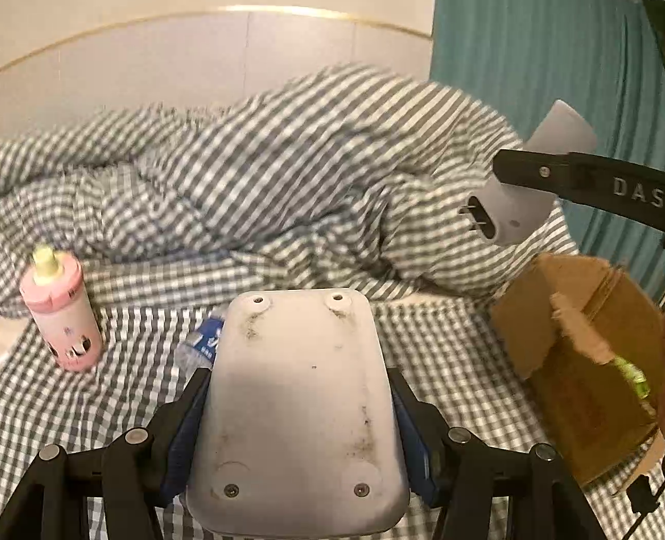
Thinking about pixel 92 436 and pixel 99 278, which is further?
pixel 99 278

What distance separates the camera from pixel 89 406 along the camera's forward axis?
0.827 feet

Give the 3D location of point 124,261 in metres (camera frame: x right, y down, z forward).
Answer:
(-0.284, -0.016, 0.370)

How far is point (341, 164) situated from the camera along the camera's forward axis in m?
0.38

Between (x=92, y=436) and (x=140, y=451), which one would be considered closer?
(x=140, y=451)

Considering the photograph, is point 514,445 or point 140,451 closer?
point 140,451

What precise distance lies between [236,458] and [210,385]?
0.100ft

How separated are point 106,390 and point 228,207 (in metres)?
0.26

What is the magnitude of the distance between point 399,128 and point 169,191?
0.974 ft

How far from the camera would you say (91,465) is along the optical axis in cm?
5.1

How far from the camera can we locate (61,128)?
308 millimetres

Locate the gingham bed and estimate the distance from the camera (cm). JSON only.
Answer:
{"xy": [51, 404], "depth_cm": 23.8}

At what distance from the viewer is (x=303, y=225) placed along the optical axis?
44.2 centimetres

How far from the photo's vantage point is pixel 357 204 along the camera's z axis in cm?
42.5

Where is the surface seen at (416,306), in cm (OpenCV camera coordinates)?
(13.2, 5.5, 47.9)

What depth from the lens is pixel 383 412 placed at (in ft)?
0.30

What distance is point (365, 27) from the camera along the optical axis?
95.9 cm

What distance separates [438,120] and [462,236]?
0.17 meters
